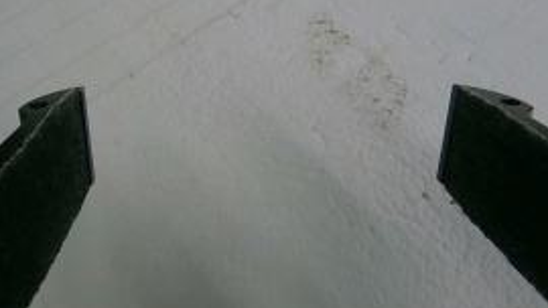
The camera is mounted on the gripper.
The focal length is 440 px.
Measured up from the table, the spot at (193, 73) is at 0 centimeters.
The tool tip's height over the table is 3 centimeters.
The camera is 13 centimeters above the table.
